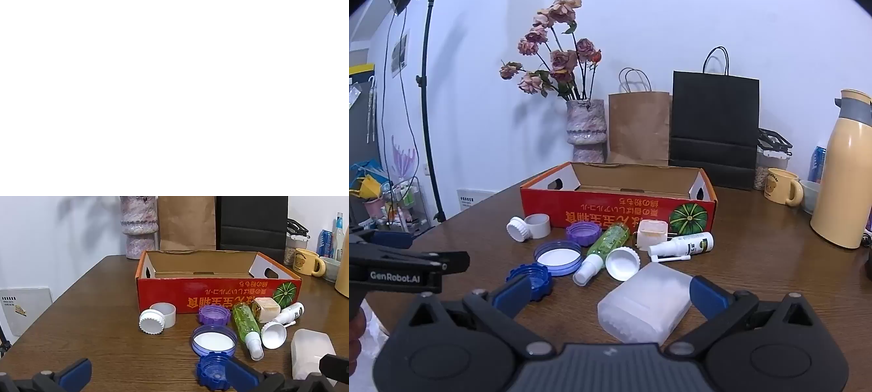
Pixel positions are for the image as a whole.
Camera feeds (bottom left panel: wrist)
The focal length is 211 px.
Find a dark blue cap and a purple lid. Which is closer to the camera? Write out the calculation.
Dark blue cap: pixel (212, 372), depth ≈ 24.4 cm
Purple lid: pixel (214, 315), depth ≈ 34.8 cm
Depths: 24.4 < 34.8
Closer: dark blue cap
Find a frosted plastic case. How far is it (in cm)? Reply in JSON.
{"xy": [311, 354], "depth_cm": 20.9}
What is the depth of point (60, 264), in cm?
90.7
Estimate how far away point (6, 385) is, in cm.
6.6
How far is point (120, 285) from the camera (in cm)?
53.0
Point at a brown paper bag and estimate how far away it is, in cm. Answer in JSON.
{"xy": [186, 218], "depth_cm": 70.9}
